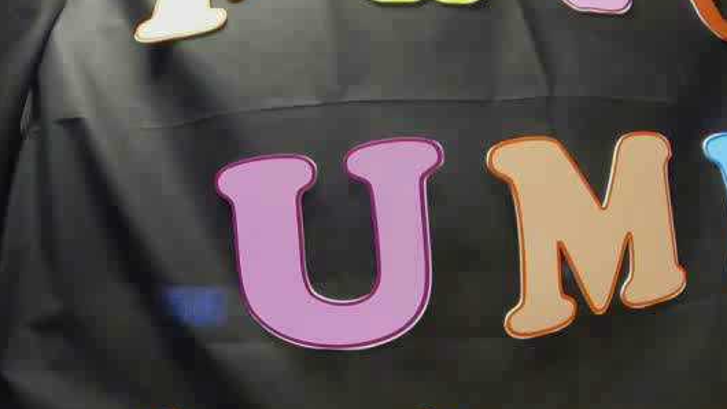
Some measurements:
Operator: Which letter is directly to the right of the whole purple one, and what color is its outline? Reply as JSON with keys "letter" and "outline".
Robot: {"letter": "M", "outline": "orange"}
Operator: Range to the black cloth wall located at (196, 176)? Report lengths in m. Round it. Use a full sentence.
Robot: The black cloth wall located at (196, 176) is at a depth of 0.60 meters.
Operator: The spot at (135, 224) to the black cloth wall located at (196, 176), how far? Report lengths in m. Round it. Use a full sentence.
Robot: The actual distance between the spot at (135, 224) and the black cloth wall located at (196, 176) is close to 0.13 meters.
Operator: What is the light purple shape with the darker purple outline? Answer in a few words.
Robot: A letter U
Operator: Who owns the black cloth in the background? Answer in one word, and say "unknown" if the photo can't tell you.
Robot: Unknown
